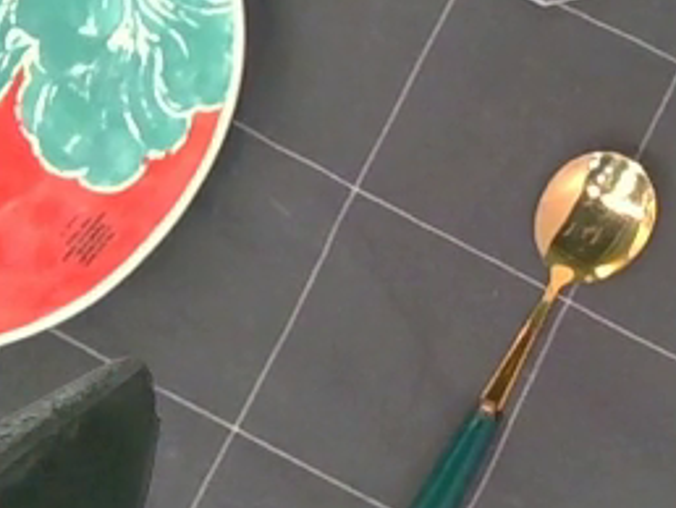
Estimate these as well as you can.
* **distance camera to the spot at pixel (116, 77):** 37.2 centimetres
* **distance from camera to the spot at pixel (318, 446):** 36.4 centimetres
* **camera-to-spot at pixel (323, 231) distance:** 37.0 centimetres
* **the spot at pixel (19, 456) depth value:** 11.0 centimetres
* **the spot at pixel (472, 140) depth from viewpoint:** 37.0 centimetres
